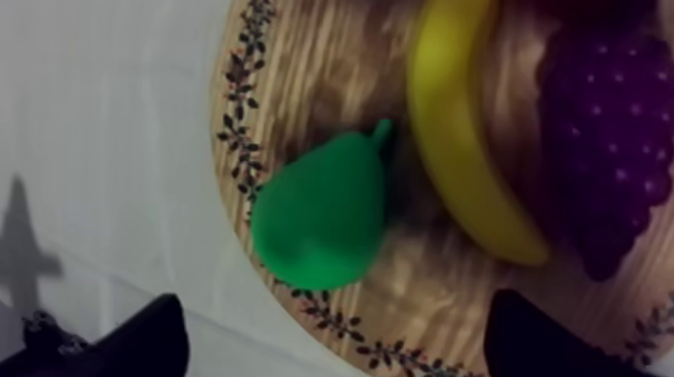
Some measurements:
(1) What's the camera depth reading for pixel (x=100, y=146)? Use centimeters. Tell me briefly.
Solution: Looks like 35.1 cm.
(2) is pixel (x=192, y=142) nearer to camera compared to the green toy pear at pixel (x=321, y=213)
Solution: no
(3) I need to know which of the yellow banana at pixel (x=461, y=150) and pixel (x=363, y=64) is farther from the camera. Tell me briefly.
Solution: pixel (x=363, y=64)
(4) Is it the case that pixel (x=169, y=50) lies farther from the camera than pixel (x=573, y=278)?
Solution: yes
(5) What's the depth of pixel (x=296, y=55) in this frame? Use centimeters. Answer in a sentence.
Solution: It's 26.9 cm away.
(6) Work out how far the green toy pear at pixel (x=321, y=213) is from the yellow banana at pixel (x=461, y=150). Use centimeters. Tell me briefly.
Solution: approx 6.8 cm
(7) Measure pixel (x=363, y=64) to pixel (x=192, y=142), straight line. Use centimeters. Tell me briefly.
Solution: Looks like 12.8 cm.
